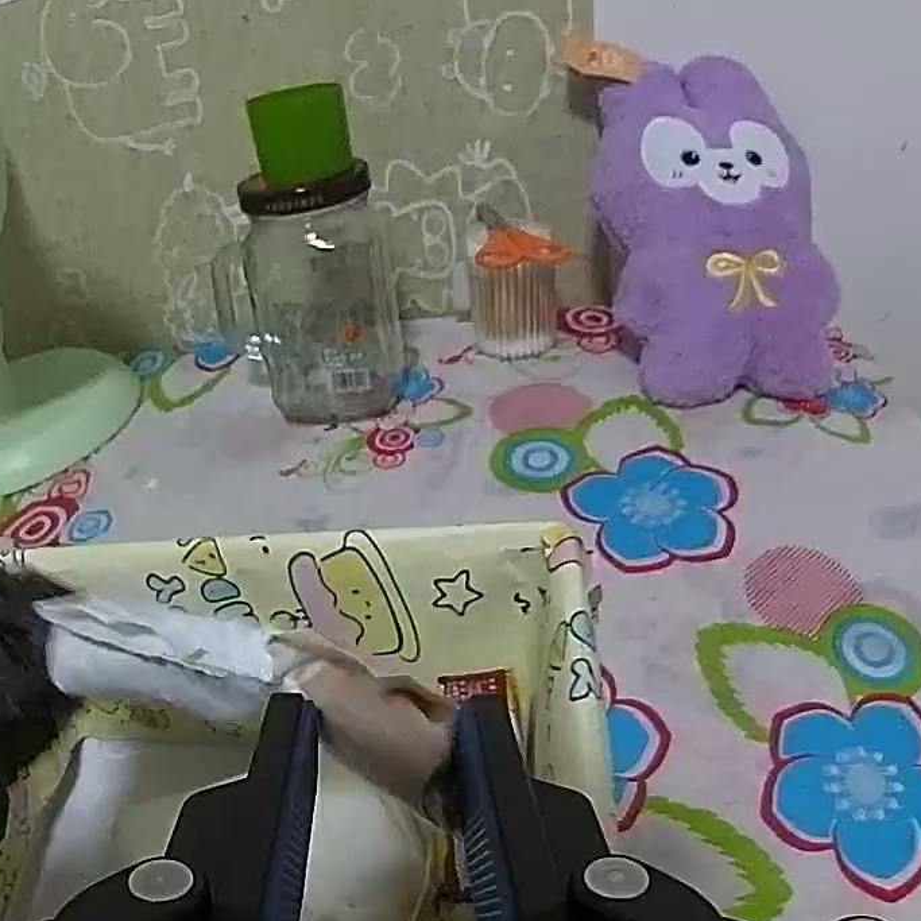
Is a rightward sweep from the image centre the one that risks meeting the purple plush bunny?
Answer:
Yes
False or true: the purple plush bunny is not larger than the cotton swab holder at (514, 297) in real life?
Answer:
False
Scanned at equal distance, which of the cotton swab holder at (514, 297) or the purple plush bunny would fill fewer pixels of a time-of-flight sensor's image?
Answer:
The cotton swab holder
